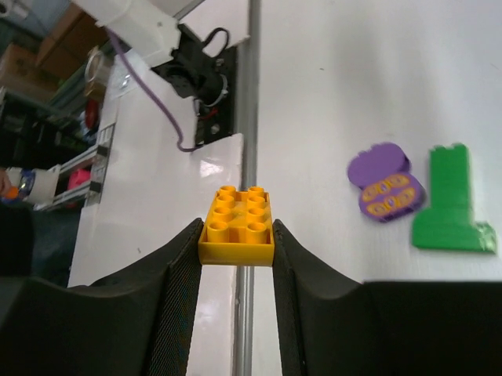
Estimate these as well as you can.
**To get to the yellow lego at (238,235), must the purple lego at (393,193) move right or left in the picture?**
left

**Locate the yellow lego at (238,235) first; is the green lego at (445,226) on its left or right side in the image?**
right

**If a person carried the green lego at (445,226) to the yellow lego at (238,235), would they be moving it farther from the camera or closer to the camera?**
closer

